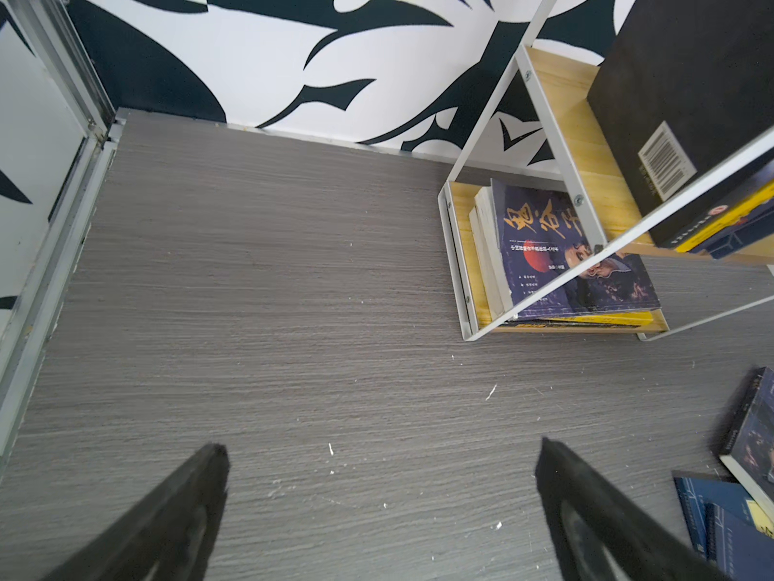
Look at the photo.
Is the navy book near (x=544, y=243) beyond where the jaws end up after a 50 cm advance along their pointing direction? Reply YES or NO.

NO

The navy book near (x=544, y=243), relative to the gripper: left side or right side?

right

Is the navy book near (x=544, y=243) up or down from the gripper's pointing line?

down

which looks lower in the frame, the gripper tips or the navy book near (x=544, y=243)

the gripper tips

